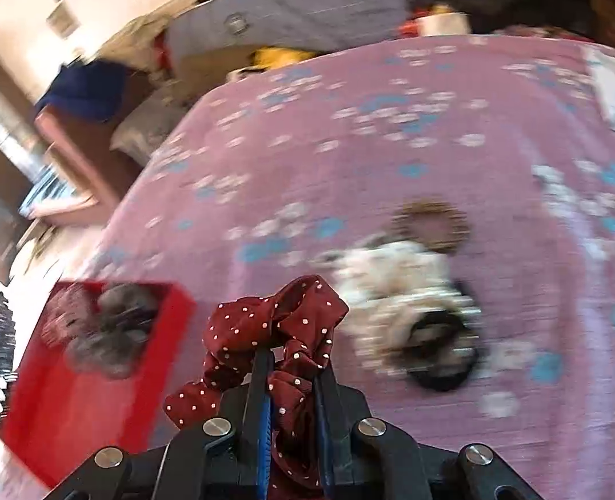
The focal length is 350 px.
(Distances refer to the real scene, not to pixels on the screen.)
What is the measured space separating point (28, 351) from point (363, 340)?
40.9cm

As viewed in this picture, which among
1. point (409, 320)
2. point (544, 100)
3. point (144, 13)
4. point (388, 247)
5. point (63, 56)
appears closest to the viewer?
point (409, 320)

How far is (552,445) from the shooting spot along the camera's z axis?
5.96 inches

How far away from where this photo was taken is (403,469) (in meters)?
0.058

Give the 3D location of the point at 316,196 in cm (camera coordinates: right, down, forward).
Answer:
(1.0, -5.4, 35.8)

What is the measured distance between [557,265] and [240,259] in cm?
28.4

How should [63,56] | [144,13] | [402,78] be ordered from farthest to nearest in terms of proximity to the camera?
[63,56] > [144,13] > [402,78]

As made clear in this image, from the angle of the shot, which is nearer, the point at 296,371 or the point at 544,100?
the point at 296,371

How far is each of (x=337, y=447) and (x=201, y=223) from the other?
14.48 inches

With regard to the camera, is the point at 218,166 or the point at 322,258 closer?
the point at 322,258

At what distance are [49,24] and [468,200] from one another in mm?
3260

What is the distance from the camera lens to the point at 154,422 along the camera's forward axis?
0.258 metres

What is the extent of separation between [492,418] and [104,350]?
1.024 ft

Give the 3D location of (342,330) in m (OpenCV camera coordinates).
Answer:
(0.026, 0.060, 0.258)

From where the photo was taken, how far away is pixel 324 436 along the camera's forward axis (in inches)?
2.81

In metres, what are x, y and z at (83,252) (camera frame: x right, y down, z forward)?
(-1.556, 0.004, 2.098)

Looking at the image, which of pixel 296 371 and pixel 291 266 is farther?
pixel 291 266

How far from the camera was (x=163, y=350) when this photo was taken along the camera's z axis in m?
0.281

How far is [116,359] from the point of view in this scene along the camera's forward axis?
26.5 centimetres

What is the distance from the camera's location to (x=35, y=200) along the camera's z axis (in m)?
2.164

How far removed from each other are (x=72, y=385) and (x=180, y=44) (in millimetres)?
1901

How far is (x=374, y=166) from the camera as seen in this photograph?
0.358 metres

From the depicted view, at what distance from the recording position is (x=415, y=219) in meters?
0.293
